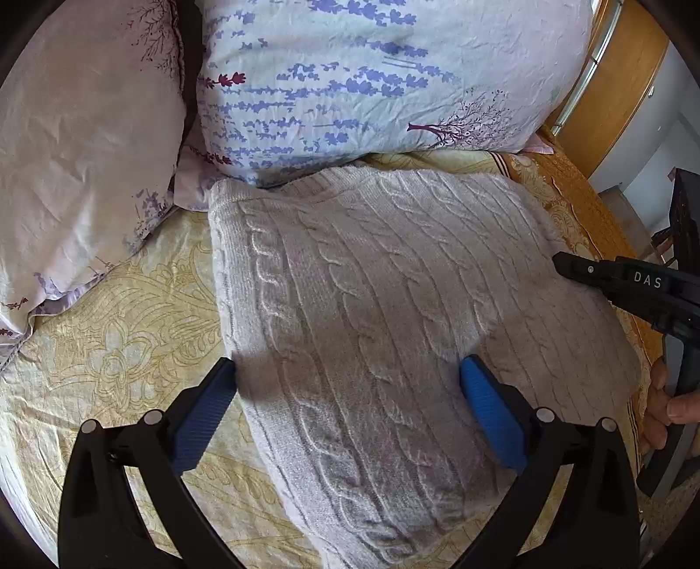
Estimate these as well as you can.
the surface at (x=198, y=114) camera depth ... 143mm
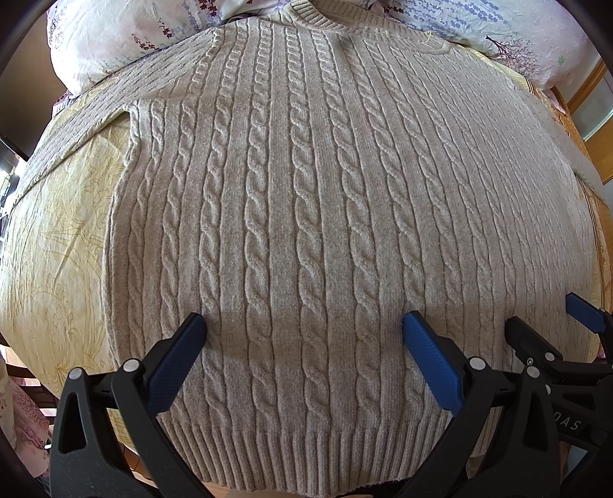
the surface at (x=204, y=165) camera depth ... 123mm
